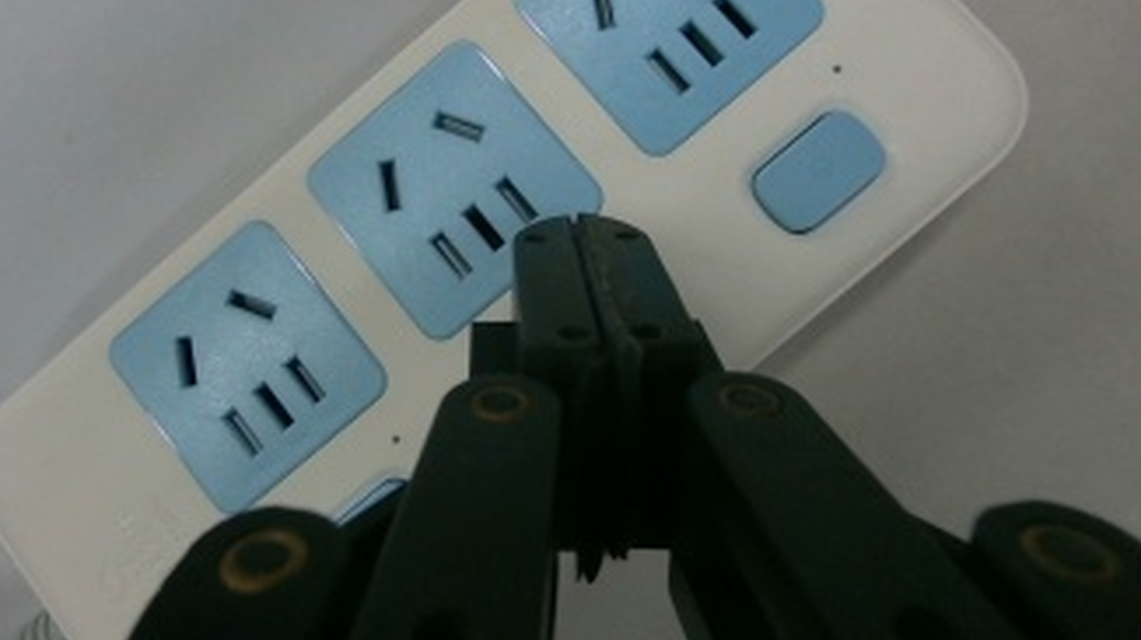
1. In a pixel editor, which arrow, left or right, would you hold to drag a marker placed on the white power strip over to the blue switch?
right
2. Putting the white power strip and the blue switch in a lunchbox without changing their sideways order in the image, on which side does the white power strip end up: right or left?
left
